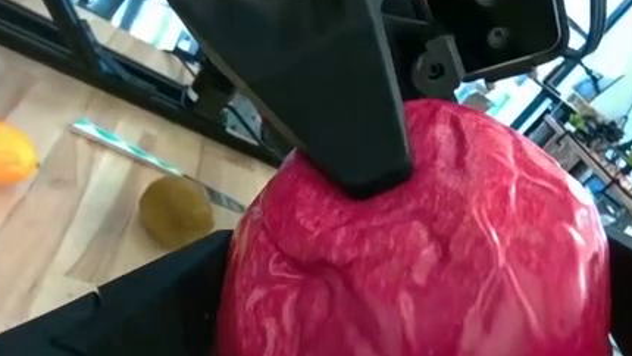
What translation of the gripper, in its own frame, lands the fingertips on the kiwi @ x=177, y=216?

19.5 cm left, 13.6 cm down, 29.9 cm forward

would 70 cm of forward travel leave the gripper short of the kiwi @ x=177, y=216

No

